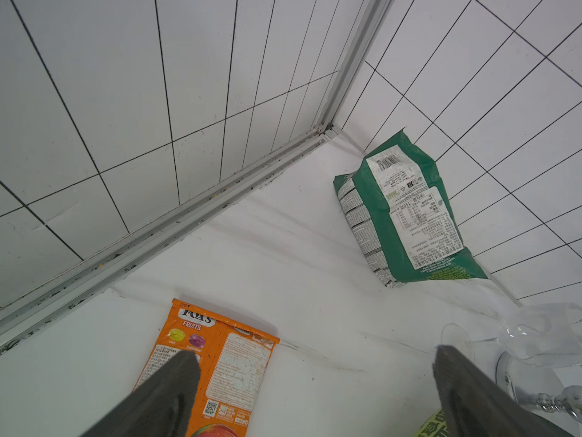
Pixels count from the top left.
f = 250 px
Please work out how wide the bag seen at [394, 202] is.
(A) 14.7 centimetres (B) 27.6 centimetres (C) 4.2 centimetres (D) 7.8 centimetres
(A) 14.7 centimetres

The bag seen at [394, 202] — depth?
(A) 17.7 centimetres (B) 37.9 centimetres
(B) 37.9 centimetres

